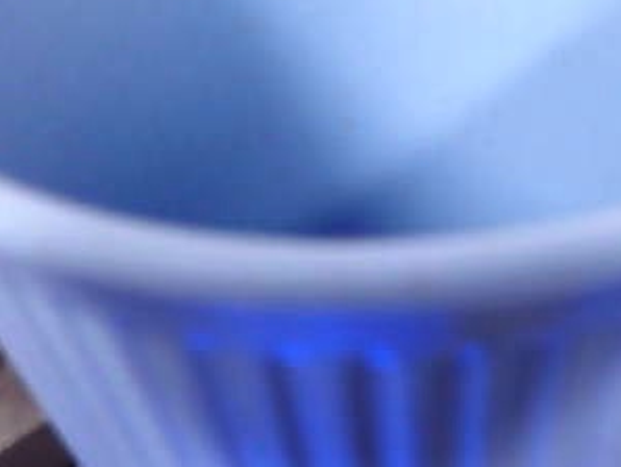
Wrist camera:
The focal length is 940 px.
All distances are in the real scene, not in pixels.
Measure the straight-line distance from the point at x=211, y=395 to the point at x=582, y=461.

0.025 meters

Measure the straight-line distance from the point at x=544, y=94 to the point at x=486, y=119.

0.009 meters

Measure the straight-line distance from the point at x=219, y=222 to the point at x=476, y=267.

0.075 meters

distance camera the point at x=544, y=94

0.112 meters

